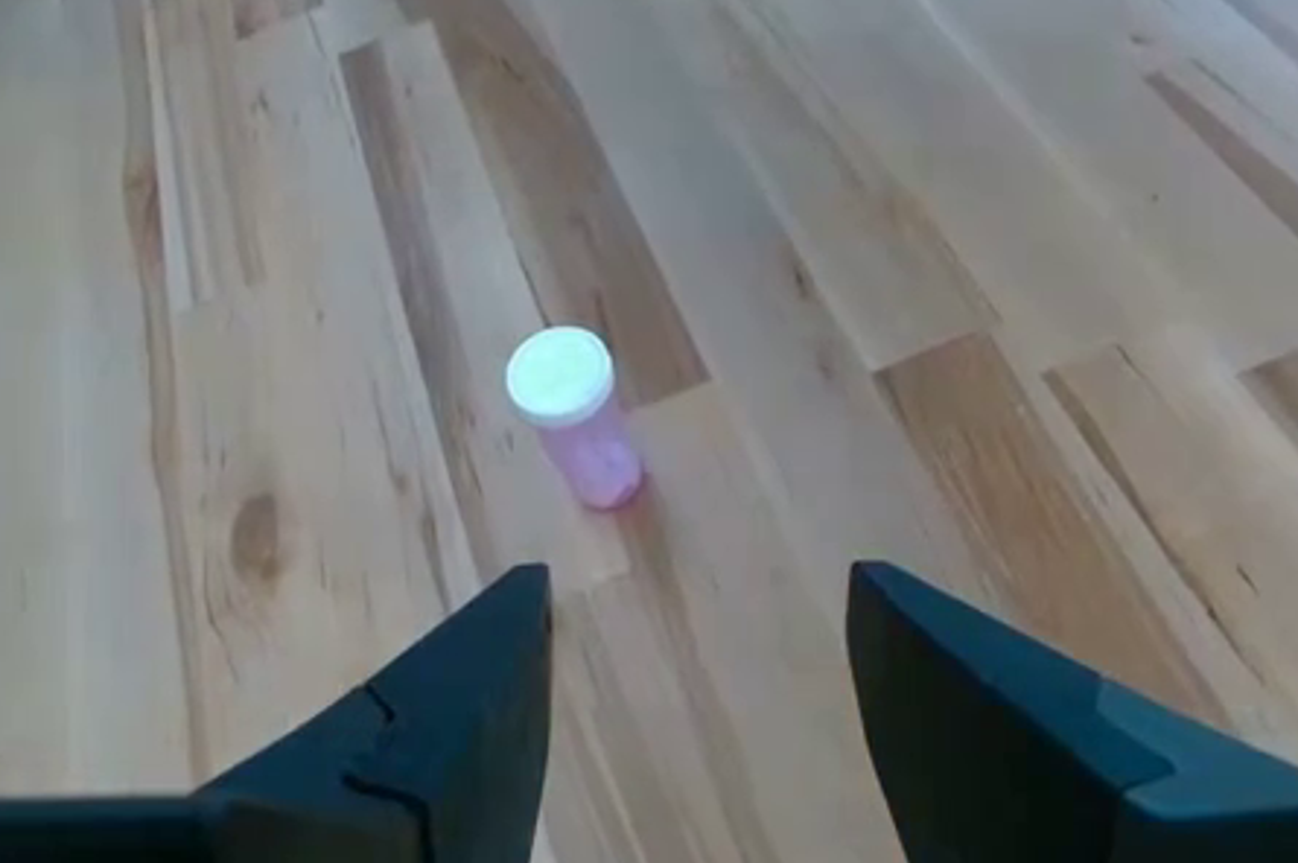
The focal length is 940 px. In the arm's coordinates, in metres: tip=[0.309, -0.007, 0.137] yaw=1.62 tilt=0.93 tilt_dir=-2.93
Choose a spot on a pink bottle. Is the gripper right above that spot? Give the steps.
Pink bottle: pixel (570, 418)
Spot straight below the gripper: (793, 825)
Offset right in the image ≈ -0.043 m
Offset up in the image ≈ 0.086 m
Image right, in the arm's axes = (cos(yaw), sin(yaw)) = (cos(1.62), sin(1.62)) = (-0.049, 0.999)
Image up, in the arm's axes = (-sin(yaw), cos(yaw)) = (-0.999, -0.049)
Move = offset right × image right + offset up × image up = -0.043 × (-0.049, 0.999) + 0.086 × (-0.999, -0.049) = (-0.084, -0.047) m
Goal = tip + move = (0.309, -0.007) + (-0.084, -0.047) = (0.225, -0.054) m
Length of the move = √((-0.084)² + (-0.047)²) = 0.096 m
Lined up (within 0.02 m)? 0.096 ≥ 0.02, so no
